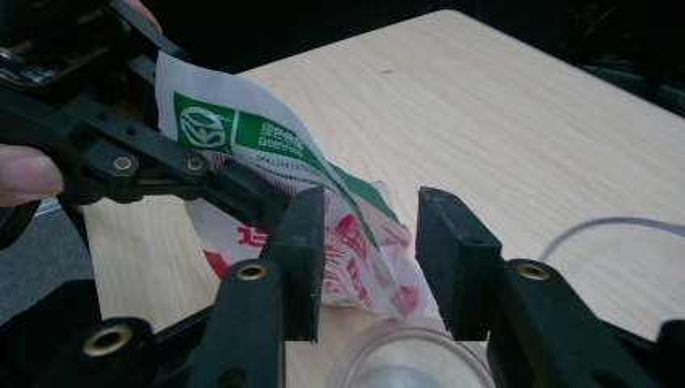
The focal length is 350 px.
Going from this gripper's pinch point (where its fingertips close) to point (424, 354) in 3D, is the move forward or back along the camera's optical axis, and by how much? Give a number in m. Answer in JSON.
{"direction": "forward", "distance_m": 0.050}

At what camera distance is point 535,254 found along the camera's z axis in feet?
0.941

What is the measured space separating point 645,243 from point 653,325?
0.076 metres

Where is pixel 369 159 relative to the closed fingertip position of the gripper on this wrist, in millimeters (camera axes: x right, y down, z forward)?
(19, -42, 251)

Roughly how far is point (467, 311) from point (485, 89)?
427 millimetres

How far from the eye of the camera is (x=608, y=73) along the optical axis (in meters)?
1.525

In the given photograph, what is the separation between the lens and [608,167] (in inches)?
13.79

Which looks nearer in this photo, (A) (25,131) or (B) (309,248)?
(B) (309,248)

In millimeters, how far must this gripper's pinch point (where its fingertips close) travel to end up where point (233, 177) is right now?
61

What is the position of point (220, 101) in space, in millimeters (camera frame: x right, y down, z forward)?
(-45, -34, 130)

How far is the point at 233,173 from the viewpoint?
14.1 centimetres

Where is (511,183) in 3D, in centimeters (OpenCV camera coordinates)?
(16.4, -1.0, 33.8)

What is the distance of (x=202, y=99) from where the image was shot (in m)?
0.131

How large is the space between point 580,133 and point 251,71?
1.357 feet

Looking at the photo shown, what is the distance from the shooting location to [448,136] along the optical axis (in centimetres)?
38.5

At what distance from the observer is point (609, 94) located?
0.434 metres

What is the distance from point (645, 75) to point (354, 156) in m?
1.644

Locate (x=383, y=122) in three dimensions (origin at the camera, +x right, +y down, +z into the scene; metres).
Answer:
(0.048, -0.082, 0.404)

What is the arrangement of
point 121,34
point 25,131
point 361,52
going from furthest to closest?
point 361,52, point 121,34, point 25,131

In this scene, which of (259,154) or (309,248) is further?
(259,154)

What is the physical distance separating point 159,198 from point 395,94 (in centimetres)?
29.2

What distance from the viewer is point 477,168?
352 mm

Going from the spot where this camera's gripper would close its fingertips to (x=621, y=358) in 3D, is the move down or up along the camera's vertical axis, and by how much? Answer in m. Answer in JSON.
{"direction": "down", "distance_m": 0.017}

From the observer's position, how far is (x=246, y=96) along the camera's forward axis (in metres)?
0.128

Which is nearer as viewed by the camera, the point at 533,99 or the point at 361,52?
the point at 533,99

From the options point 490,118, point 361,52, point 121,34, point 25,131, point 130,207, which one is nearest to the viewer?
point 25,131

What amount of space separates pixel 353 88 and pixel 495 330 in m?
0.409
